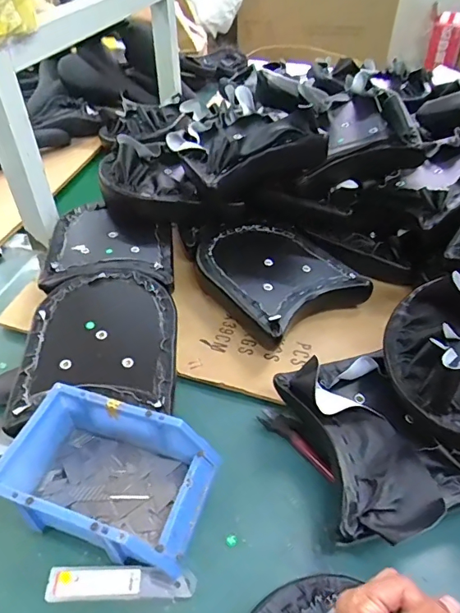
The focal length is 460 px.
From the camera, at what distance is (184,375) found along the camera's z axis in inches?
22.15

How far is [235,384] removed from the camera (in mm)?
554

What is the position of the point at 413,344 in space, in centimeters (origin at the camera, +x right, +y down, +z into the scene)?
(17.8, 3.7, 44.8)

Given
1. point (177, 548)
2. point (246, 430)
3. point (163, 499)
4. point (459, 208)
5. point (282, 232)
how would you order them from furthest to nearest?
point (282, 232) > point (459, 208) > point (246, 430) > point (163, 499) > point (177, 548)

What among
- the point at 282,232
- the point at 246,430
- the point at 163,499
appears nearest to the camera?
the point at 163,499

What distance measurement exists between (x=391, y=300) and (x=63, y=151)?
77.8cm

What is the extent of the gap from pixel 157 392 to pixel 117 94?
860 mm

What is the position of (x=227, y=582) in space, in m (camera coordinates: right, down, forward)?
(-0.003, 0.246, 0.413)

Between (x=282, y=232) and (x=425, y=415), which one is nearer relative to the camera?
(x=425, y=415)

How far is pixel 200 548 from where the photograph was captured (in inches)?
16.96

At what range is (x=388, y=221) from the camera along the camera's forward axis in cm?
68.2

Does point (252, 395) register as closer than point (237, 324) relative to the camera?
Yes

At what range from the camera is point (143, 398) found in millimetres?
496

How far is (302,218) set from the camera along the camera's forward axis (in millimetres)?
703

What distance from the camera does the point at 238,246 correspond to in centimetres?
66.6

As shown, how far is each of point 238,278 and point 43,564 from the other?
1.256 feet

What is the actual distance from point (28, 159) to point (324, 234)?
1.452 feet

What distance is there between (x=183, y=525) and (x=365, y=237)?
48.9 centimetres

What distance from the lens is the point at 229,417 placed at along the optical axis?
1.713 ft

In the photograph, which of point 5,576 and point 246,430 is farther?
point 246,430

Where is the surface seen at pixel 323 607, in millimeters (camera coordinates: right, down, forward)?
(71, 231, 355)

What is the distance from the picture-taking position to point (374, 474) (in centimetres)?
41.8

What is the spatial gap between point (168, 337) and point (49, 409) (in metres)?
0.152
